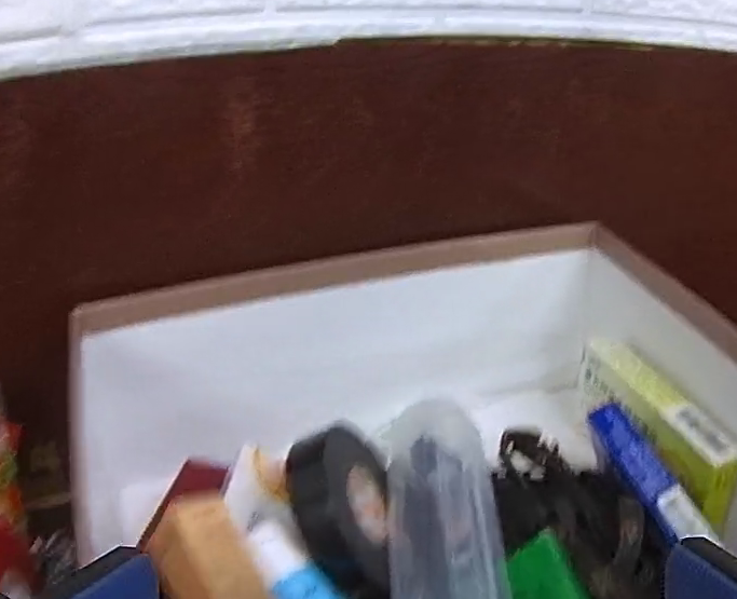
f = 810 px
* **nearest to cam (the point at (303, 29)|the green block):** the green block
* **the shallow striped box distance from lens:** can't see any shallow striped box
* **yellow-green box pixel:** (664, 425)
